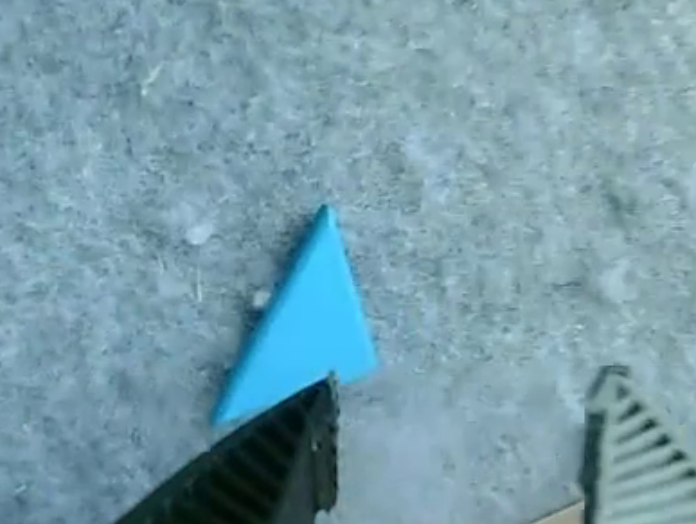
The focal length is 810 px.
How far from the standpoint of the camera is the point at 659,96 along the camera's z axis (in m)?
0.165

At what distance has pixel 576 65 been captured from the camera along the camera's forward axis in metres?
0.162

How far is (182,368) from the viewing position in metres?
0.162

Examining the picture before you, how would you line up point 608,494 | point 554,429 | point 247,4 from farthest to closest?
point 554,429 → point 247,4 → point 608,494

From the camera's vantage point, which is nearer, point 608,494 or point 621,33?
point 608,494

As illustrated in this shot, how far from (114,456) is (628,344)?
0.359 ft

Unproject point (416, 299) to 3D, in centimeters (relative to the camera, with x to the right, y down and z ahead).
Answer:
(1.4, 0.8, 16.6)

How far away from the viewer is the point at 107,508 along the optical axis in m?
0.166

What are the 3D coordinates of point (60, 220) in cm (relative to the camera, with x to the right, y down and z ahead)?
(-5.3, -0.8, 15.4)

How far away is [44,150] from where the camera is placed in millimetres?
152

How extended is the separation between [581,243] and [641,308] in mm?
20

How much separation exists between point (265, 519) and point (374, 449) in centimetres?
7.1

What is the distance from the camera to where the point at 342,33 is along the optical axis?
15.5 cm

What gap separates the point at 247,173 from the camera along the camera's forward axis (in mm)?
157

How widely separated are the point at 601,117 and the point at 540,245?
0.029 m

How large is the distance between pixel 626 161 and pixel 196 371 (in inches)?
3.83

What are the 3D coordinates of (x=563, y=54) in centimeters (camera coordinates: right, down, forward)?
(4.3, -4.1, 16.1)

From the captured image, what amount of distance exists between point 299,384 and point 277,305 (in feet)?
0.053

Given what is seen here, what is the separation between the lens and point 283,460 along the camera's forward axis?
112 millimetres

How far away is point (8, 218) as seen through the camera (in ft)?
0.503

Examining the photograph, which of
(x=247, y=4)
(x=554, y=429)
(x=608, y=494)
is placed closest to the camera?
(x=608, y=494)

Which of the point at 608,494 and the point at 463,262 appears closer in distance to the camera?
the point at 608,494
